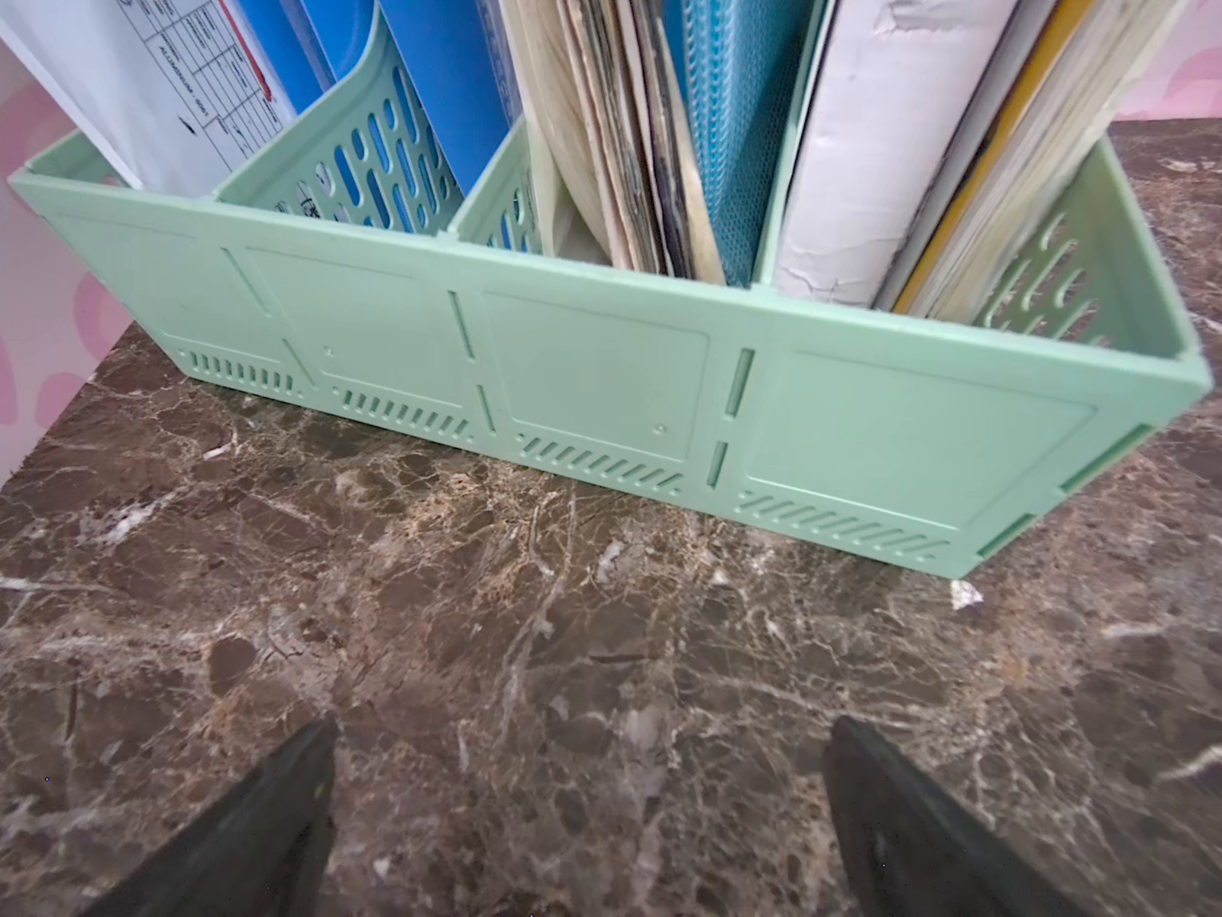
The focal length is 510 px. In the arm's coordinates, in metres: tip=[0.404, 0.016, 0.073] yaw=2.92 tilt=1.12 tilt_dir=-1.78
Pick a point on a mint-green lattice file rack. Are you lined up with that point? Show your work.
Mint-green lattice file rack: at (888, 437)
Going straight down, the gripper lands at: (584, 791)
Error right in the image ~ 0.080 m
Error up in the image ~ 0.065 m
Image right, in the arm's axes = (cos(yaw), sin(yaw)) = (cos(2.92), sin(2.92)) = (-0.976, 0.220)
Image up, in the arm's axes = (-sin(yaw), cos(yaw)) = (-0.220, -0.976)
Move = error right * image right + error up * image up = 0.080 * (-0.976, 0.220) + 0.065 * (-0.220, -0.976) = (-0.092, -0.046) m
Goal = tip + move = (0.404, 0.016) + (-0.092, -0.046) = (0.312, -0.030) m
Distance to move = sqrt((-0.092)**2 + (-0.046)**2) = 0.103 m
Lined up (within 0.02 m)? 0.103 >= 0.02, so no
